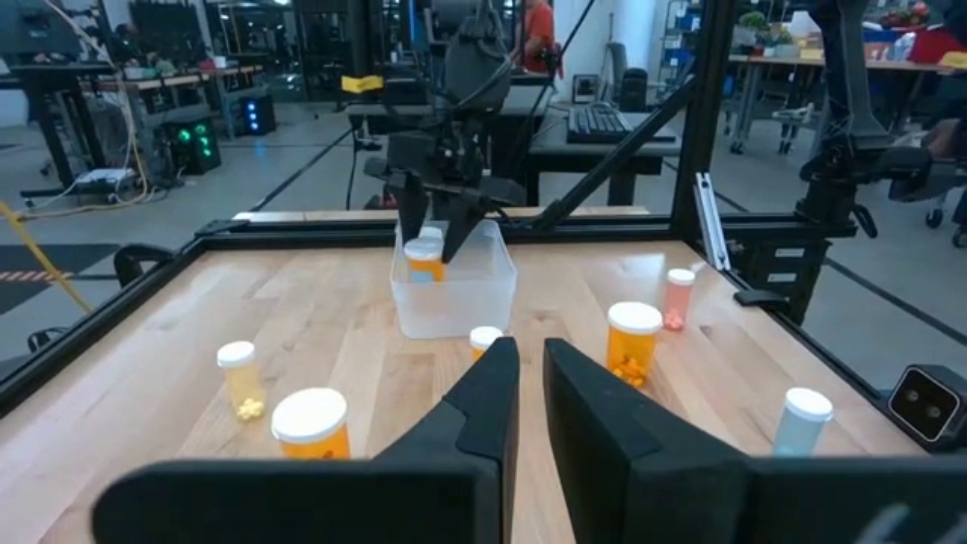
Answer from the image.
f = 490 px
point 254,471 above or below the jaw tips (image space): below
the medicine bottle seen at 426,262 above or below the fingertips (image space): above
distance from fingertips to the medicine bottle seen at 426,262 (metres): 0.421
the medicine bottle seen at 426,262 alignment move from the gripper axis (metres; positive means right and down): (-0.076, 0.107)
